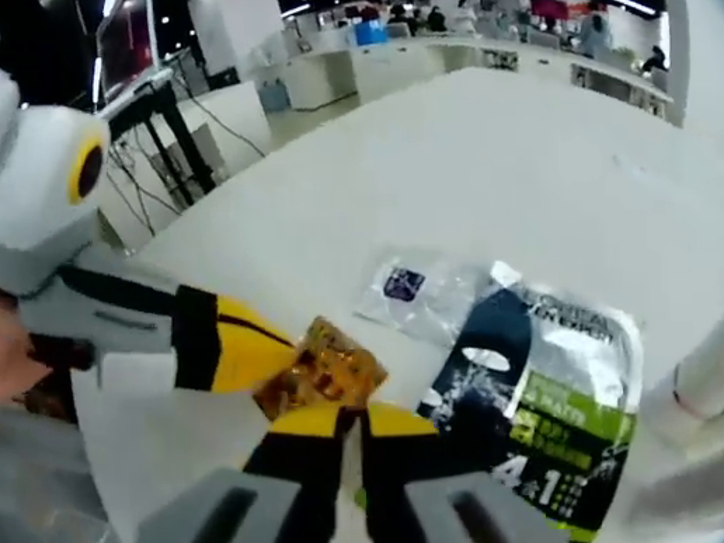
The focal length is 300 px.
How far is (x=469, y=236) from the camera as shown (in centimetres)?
20.6

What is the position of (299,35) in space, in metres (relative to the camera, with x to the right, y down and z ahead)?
(-0.747, -3.006, 2.784)

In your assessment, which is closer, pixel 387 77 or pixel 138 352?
pixel 138 352

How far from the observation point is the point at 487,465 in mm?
101

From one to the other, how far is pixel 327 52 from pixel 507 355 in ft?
10.844

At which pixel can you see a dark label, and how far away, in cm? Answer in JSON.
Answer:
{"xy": [413, 289], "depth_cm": 18.2}

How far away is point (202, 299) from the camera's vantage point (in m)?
0.132

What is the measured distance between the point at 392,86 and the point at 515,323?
2746 millimetres

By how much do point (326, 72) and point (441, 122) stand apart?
3380 millimetres

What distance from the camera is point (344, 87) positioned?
3.175m

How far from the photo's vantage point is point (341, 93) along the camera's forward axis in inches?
126.27

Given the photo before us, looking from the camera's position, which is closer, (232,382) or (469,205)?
(232,382)

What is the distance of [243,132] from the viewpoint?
1.637 meters

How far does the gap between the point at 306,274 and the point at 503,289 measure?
13.3 cm

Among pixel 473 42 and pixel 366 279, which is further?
pixel 473 42

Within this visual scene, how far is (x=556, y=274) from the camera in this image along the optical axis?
16.8 cm

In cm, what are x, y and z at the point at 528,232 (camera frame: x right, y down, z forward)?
(12.8, -3.0, 19.9)

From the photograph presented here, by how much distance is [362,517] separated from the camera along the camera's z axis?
0.317 feet
